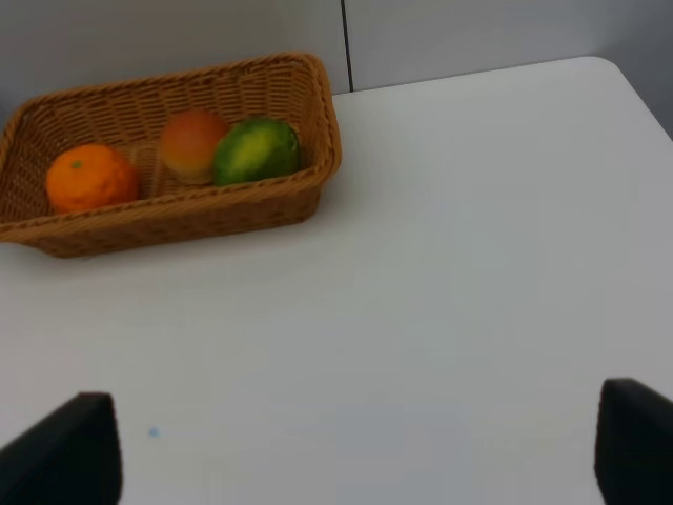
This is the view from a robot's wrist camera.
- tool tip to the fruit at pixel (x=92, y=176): 44.5 cm
